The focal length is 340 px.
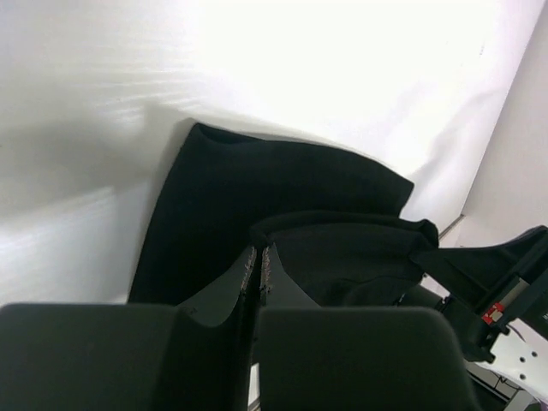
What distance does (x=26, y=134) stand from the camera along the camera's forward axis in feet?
0.388

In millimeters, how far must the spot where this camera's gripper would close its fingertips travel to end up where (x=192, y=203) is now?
52

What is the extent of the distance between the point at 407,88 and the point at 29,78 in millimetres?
294

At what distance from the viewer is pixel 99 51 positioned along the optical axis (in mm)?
124

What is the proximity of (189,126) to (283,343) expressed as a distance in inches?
5.84

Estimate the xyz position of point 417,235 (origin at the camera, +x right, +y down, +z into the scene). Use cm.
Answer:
(14.8, 2.7, 34.5)

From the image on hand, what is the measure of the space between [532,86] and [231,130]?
0.651 metres

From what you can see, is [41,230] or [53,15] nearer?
[53,15]

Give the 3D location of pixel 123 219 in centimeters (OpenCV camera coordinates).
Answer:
(-7.1, 0.5, 15.8)

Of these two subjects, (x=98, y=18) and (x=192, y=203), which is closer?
(x=98, y=18)

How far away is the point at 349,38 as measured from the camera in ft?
0.733

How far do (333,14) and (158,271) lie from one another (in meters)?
0.182

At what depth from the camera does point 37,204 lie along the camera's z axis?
5.08 inches

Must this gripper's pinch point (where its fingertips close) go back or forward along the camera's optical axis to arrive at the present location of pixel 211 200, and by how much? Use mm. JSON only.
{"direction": "forward", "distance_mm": 39}

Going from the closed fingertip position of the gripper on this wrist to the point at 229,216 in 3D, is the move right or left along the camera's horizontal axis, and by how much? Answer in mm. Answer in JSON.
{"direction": "left", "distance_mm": 21}

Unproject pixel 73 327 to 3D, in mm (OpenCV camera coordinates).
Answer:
(-20, 12, 32)

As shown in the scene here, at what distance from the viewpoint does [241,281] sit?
0.320 feet

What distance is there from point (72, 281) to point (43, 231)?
3.0 centimetres

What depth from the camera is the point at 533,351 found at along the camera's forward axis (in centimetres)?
45.5

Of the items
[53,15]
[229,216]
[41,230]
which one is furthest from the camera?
[229,216]

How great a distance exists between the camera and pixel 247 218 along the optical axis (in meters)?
0.215

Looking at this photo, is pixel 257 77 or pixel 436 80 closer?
pixel 257 77

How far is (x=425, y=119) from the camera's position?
1.213 ft

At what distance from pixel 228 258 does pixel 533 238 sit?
28.0 centimetres

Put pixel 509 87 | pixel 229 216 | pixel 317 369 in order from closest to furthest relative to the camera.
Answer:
pixel 317 369 < pixel 229 216 < pixel 509 87

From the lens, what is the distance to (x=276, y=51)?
0.184 meters

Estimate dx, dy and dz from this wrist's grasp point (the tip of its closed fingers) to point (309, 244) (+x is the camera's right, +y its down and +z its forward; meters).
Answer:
(0.032, 0.010, 0.099)
